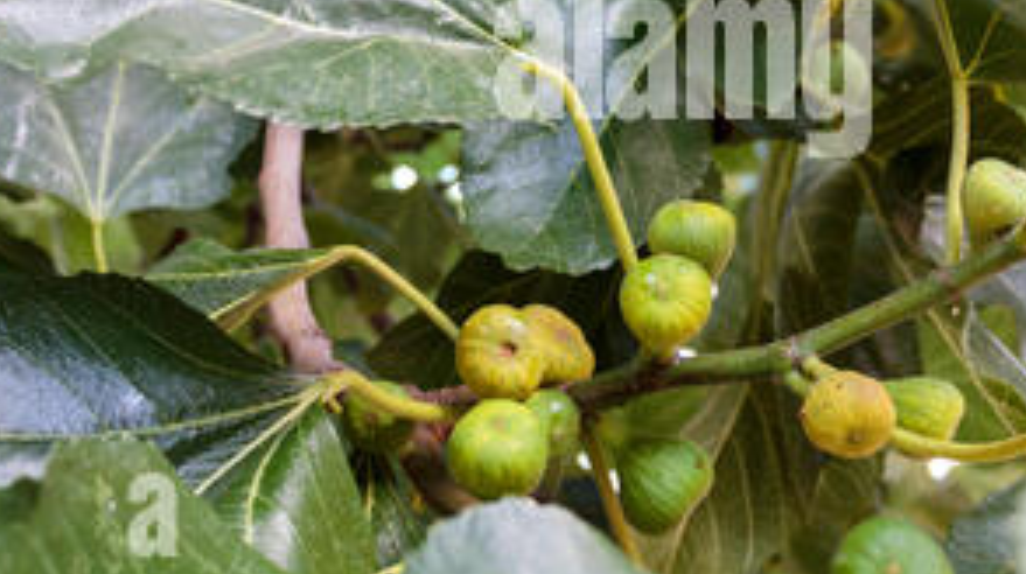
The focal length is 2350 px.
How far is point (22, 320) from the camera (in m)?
0.649
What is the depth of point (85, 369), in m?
0.650
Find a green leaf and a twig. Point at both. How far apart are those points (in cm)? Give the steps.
Green leaf: at (614, 61), depth ≈ 76.7 cm
Twig: at (288, 236), depth ≈ 78.4 cm
Offset in the image plane ≈ 12.3 cm
Depth offset = 78.4 − 76.7 = 1.7 cm
Distance = √(offset in the image plane² + depth offset²) = √(12.3² + 1.7²) = 12.4 cm
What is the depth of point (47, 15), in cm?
64.5
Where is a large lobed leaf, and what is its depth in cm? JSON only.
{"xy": [106, 138], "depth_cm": 85.0}
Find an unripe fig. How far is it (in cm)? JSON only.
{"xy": [891, 561], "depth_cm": 59.7}
